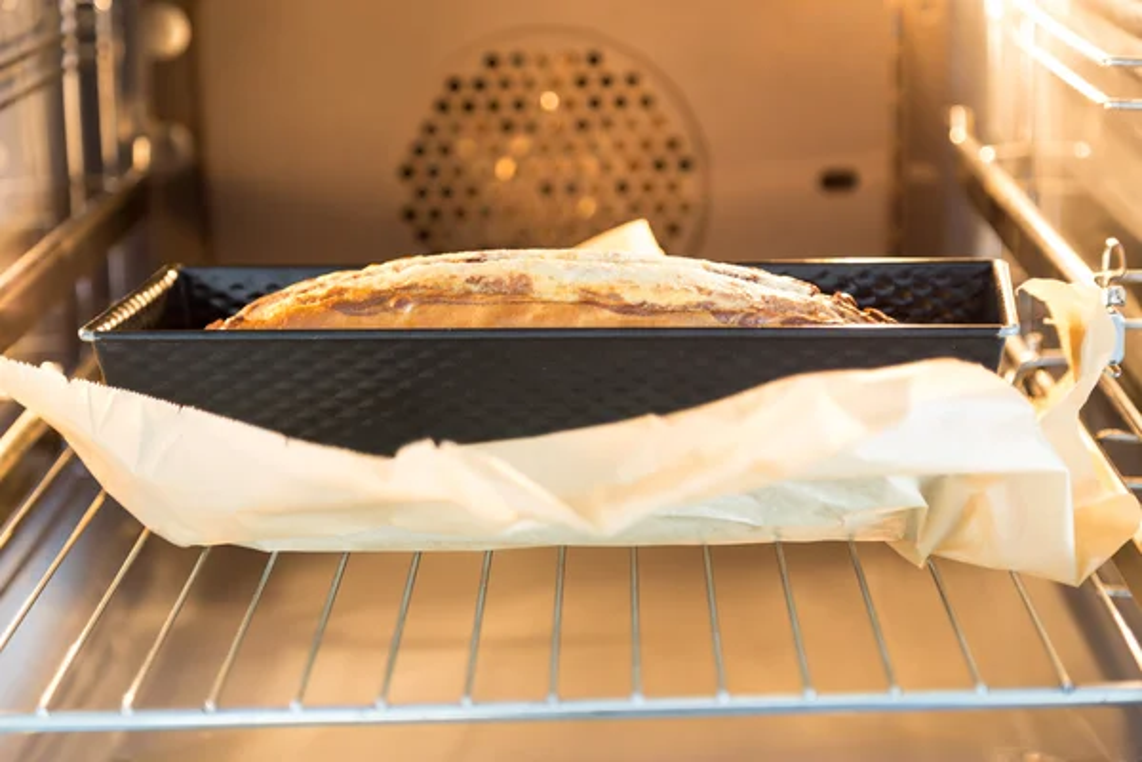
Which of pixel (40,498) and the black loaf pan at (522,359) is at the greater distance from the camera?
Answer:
pixel (40,498)
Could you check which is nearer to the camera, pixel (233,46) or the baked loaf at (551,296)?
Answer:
the baked loaf at (551,296)
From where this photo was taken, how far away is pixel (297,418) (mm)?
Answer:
around 879 millimetres
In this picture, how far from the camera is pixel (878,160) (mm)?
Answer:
around 1211 millimetres
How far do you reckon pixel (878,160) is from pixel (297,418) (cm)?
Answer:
around 43.6 centimetres
